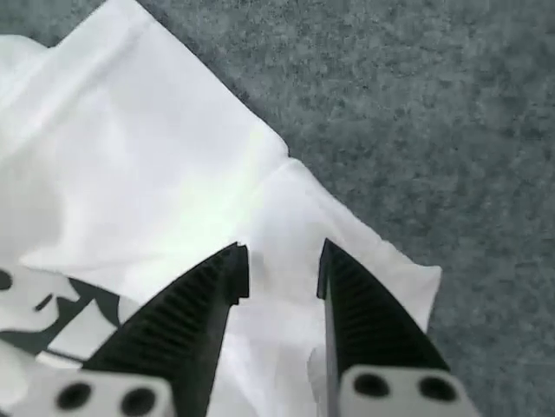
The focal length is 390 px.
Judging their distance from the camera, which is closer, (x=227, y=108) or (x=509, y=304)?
(x=227, y=108)

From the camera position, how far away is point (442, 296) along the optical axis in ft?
0.611

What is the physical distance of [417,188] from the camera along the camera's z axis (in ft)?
0.581

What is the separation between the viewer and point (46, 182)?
5.79 inches

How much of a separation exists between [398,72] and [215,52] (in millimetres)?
77

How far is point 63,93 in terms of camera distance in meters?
0.145

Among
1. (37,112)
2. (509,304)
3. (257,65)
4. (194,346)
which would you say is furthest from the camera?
(509,304)

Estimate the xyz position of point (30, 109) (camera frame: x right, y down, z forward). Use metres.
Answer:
(-0.088, -0.034, 0.144)

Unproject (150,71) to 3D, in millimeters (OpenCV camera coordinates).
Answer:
(-46, -50, 150)

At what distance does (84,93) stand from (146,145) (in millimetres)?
29

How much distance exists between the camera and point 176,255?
0.498 feet

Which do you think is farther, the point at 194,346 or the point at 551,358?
the point at 551,358

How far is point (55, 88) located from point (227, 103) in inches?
2.47

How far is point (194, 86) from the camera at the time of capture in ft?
0.508

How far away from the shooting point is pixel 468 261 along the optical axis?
0.603 feet

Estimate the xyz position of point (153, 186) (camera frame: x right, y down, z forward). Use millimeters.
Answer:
(-46, -7, 151)

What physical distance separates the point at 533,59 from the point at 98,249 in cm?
19.7

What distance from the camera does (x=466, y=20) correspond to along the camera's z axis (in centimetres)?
16.5

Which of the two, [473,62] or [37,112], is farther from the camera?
[473,62]

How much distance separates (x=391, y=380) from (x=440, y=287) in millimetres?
123

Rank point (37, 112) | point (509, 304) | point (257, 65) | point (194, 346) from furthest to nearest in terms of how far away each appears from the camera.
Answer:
point (509, 304) > point (257, 65) > point (37, 112) > point (194, 346)

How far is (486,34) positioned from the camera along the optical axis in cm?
16.7

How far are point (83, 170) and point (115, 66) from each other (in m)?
0.041
